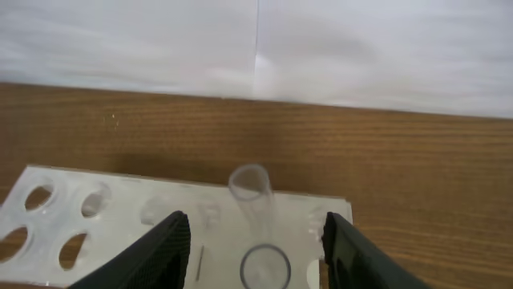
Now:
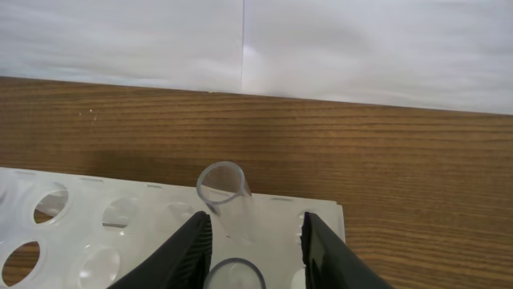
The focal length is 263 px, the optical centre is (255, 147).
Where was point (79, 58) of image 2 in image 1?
[103, 67]
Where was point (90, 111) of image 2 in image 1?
[112, 116]
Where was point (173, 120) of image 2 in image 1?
[190, 125]
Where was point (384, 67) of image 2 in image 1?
[388, 75]
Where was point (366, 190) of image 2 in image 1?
[372, 191]
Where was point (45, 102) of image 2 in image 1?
[71, 108]
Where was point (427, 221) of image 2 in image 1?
[430, 220]
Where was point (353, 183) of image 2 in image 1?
[360, 184]
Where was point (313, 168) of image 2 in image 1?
[321, 170]
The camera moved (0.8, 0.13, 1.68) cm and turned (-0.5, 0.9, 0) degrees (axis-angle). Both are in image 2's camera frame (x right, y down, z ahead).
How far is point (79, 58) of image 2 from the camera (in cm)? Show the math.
In image 1: (103, 67)
Lens distortion: small
With the camera's turn undone = (103, 67) rotated by (0.5, -0.9, 0) degrees = (97, 64)
Shift in x = 97 - 79 = 18 px
Pixels from centre = 97 - 255 = -158 px
Depth = (focal length * move right - pixels from centre * move ahead) / shift = (263 * 0.8 - (-158) * 1.68) / 18 = (210.4 - (-265.44)) / 18 = 475.84 / 18 = 26.4 cm
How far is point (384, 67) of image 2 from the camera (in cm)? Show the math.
In image 1: (388, 75)
Lens distortion: small
With the camera's turn undone = (388, 75) rotated by (0.5, -0.9, 0) degrees = (383, 73)
Shift in y = 73 - 67 = 6 px, too small to triangulate
Depth by eye: about 25.4 cm
